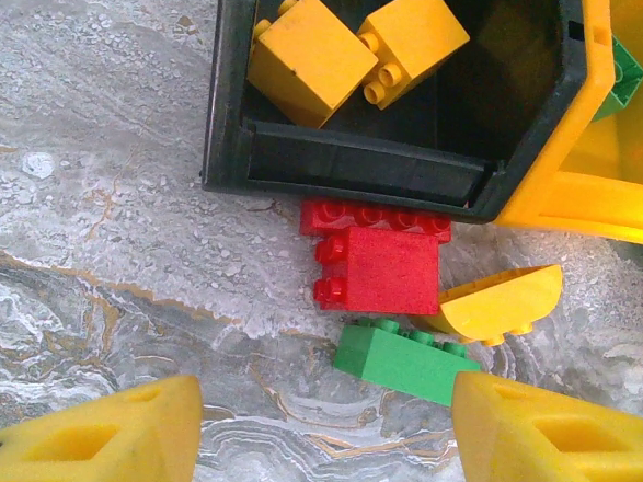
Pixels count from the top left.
Operator: Could you tell me how far apart the surface at column 631, row 353 and the surface at column 126, row 100 really are? No need to be exact.
Robot: 28 centimetres
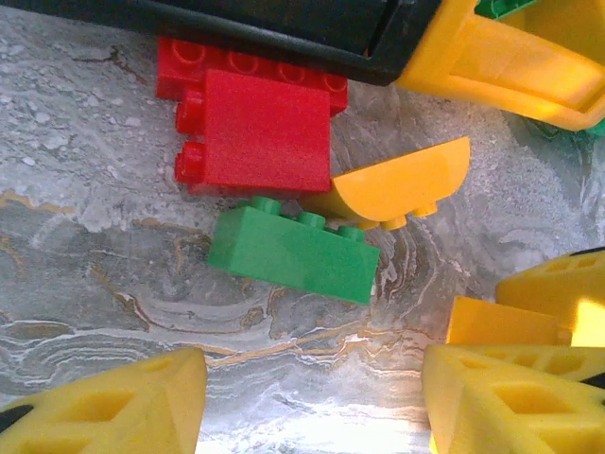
Operator: Could you tell me how far apart the surface at column 290, row 72 and the surface at column 406, row 161 really are? No need to be exact.
Robot: 5 centimetres
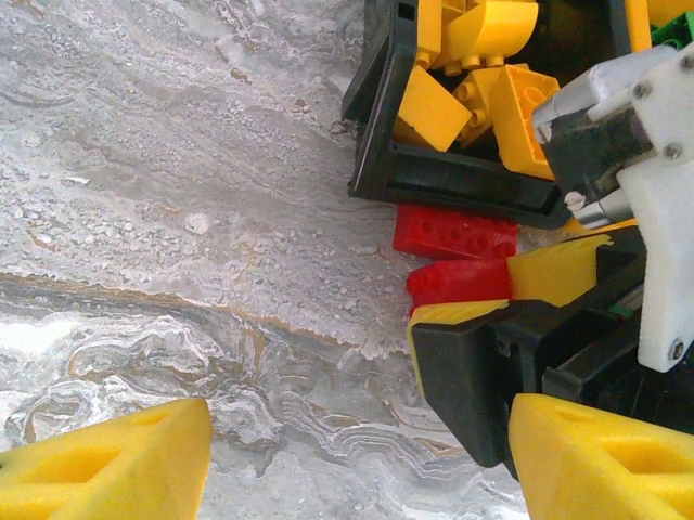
Operator: Could you tell me how far apart the surface at column 90, row 408 and the surface at column 465, row 375 really are? No need to be exact.
Robot: 15 centimetres
